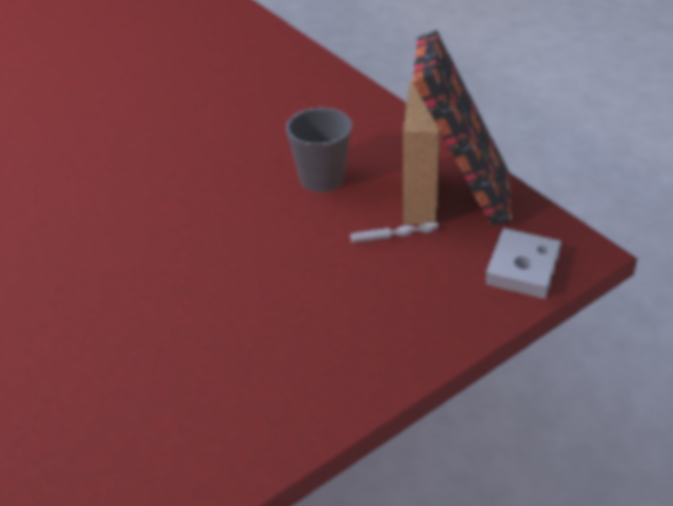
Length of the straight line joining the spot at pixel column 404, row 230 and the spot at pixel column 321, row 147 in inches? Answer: 5.3 inches
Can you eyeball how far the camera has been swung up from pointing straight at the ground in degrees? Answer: 47 deg
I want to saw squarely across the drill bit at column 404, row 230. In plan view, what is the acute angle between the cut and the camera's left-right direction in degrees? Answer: 83 deg
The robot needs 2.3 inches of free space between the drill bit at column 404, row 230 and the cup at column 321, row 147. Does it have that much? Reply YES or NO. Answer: YES
